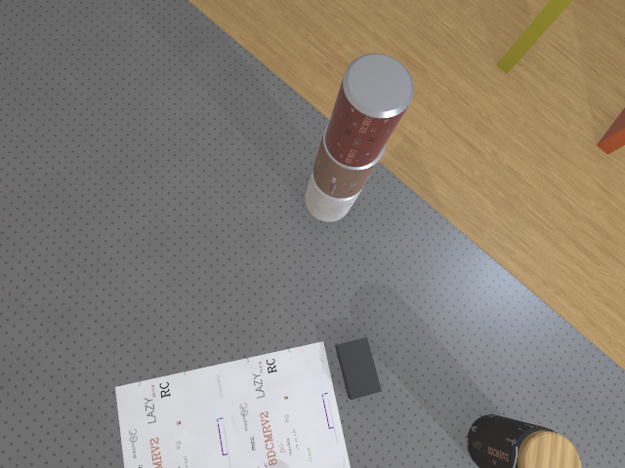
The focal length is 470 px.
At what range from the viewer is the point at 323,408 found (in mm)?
672

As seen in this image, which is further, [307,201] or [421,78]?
[421,78]

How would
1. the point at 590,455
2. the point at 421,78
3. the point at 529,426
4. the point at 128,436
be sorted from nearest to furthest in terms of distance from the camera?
the point at 529,426 < the point at 128,436 < the point at 590,455 < the point at 421,78

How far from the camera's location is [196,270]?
70.0cm

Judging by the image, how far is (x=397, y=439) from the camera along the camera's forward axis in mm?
673

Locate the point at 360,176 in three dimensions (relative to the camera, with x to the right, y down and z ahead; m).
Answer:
(0.058, -0.068, 0.562)

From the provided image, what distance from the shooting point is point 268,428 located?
65.7cm

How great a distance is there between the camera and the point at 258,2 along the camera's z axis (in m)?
1.604

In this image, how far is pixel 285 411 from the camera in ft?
2.181

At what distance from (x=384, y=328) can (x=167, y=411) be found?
0.332 meters

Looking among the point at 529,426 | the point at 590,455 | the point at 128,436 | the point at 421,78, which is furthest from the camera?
the point at 421,78

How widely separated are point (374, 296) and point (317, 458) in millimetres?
244

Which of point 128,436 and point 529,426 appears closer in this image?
point 529,426

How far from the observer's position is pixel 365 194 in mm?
762

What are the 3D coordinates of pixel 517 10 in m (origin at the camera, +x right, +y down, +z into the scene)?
(0.751, -0.823, 1.724)

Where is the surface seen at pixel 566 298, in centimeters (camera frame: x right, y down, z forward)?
(79.3, 20.3, 146.3)

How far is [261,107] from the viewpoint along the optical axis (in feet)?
2.556

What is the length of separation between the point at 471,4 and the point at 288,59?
719 millimetres

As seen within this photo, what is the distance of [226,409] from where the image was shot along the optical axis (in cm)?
65.7

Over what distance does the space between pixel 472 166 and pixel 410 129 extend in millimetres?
236

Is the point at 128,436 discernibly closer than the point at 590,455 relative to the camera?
Yes

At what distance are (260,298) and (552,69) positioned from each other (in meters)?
1.513

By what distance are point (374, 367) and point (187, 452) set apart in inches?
11.12
